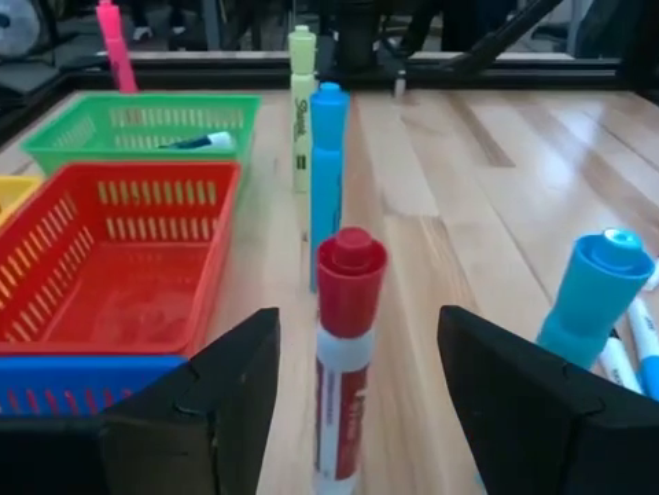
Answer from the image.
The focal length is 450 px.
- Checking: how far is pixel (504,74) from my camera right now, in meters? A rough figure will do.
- ~0.57 meters
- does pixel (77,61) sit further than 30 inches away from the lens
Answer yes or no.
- no
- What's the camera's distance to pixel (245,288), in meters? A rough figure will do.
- ~0.27 meters
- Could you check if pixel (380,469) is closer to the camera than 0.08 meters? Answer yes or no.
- no
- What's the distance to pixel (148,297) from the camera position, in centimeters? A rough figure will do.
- ~26 centimeters
